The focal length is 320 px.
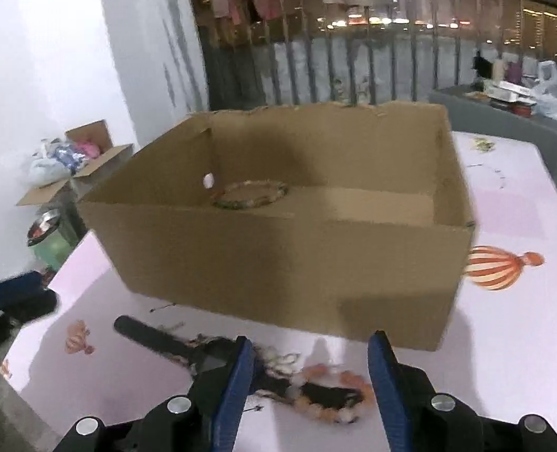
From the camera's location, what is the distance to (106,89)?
1.164 m

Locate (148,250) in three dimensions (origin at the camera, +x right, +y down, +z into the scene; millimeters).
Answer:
(-105, 18, 245)

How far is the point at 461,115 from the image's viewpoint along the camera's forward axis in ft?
3.333

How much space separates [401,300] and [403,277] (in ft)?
0.066

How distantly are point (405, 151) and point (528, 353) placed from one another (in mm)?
247

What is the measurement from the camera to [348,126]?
1.143 ft

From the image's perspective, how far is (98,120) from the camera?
4.195ft

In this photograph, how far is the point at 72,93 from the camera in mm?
1219

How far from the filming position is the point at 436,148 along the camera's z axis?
31.9cm

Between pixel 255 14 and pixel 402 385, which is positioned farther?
pixel 255 14

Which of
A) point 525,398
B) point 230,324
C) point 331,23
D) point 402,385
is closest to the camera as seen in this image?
point 402,385

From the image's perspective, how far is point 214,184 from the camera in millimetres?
451

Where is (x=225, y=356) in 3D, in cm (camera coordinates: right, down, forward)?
(-4.0, 9.4, 22.0)

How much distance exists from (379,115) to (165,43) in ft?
4.301

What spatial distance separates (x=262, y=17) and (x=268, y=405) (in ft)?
7.380

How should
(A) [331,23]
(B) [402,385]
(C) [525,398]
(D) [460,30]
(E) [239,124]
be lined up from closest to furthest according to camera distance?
(B) [402,385], (C) [525,398], (E) [239,124], (D) [460,30], (A) [331,23]

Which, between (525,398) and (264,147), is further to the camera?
(264,147)

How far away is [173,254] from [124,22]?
132.5cm

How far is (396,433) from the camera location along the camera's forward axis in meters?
0.067

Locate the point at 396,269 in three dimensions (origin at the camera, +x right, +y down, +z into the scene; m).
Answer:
(0.064, 0.023, 0.165)

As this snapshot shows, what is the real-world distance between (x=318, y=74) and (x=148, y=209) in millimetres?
2353

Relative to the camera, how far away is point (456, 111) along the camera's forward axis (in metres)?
1.029

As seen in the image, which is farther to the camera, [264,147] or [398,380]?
[264,147]
